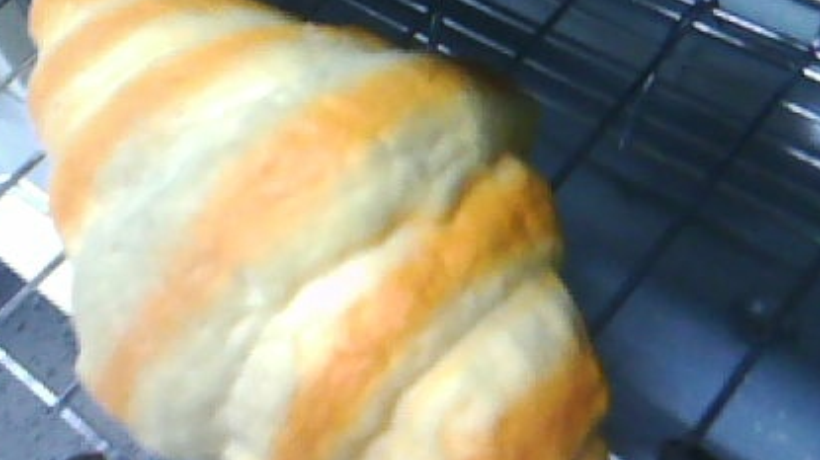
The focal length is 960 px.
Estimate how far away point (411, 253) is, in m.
0.13
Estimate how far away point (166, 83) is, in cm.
14.6
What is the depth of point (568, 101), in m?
0.26
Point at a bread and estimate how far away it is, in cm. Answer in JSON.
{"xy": [309, 226], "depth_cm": 13.5}
